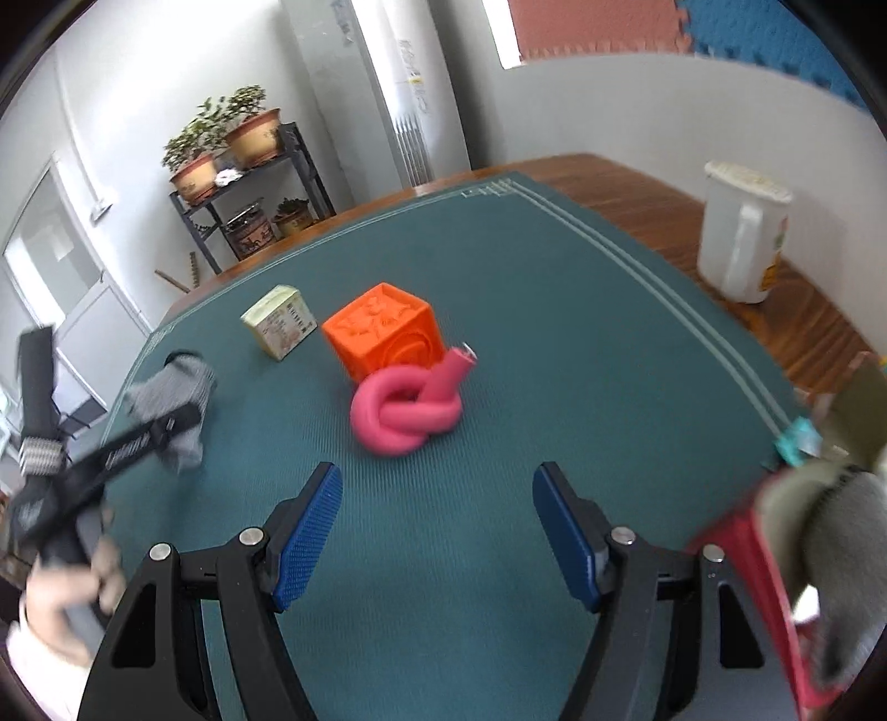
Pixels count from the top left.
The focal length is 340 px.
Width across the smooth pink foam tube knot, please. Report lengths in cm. 4.2
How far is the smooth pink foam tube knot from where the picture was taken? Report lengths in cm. 17.6
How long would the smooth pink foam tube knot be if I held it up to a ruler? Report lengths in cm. 6.0
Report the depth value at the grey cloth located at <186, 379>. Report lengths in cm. 22.1
